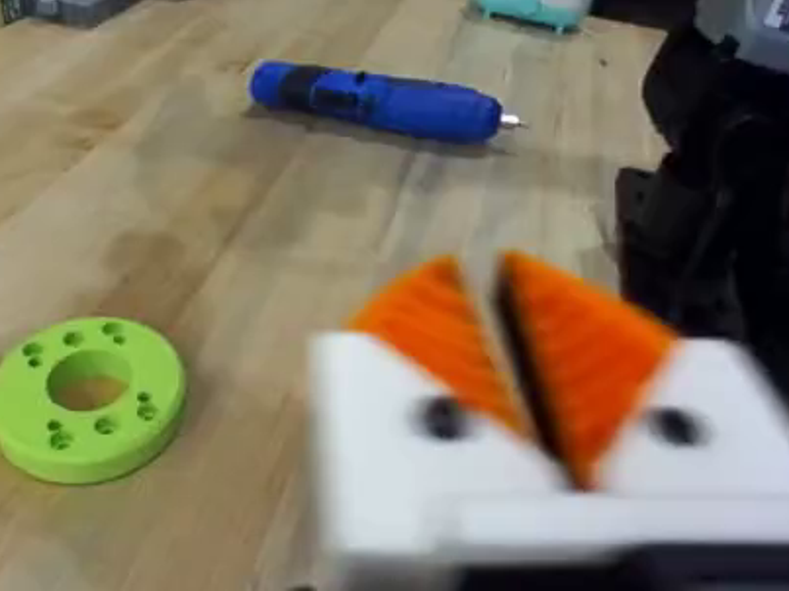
Width-wise, the blue screwdriver at pixel x=427, y=110 comes in at 1.6 inches.
Physically, the blue screwdriver at pixel x=427, y=110 is about 9.0 inches in length.
The blue screwdriver at pixel x=427, y=110 sits 22.0 inches from the camera.
